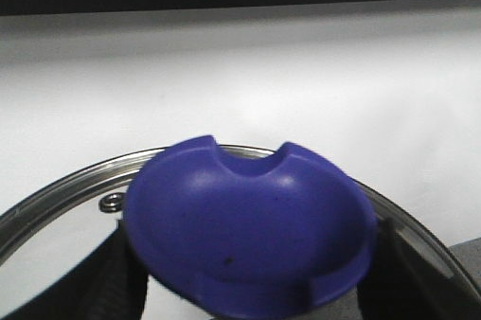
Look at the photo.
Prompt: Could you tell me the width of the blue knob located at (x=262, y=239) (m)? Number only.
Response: 0.054

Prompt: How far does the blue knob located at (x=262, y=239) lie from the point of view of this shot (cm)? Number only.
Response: 11.7

